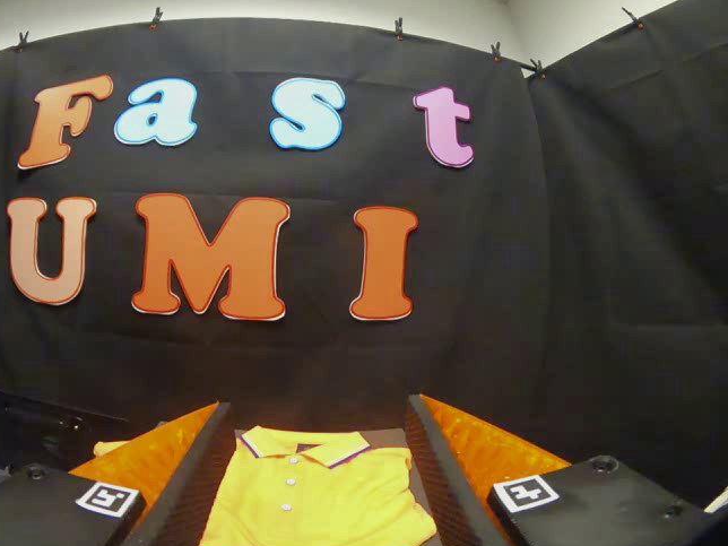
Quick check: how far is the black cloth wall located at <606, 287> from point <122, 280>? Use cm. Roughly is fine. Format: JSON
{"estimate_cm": 127}

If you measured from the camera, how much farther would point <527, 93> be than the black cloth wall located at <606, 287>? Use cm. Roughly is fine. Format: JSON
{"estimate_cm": 22}

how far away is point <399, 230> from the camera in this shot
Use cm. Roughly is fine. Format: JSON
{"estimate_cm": 95}

